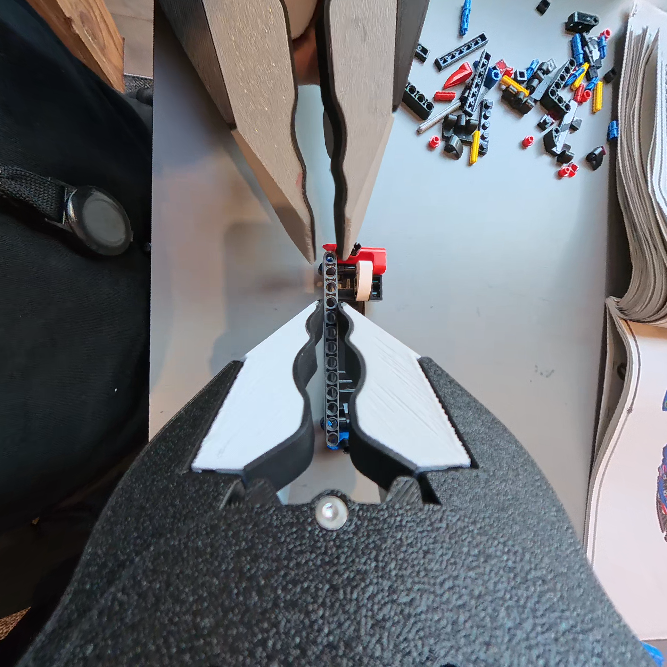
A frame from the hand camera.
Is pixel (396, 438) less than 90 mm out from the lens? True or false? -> True
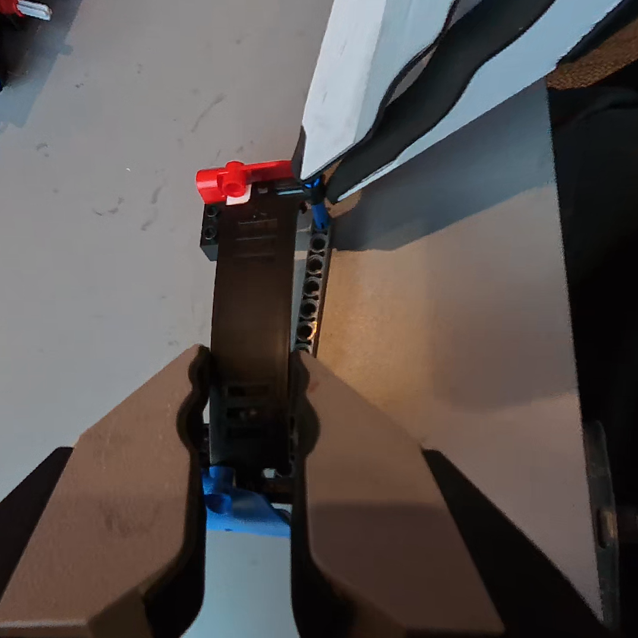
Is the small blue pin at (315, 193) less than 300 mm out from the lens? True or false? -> True
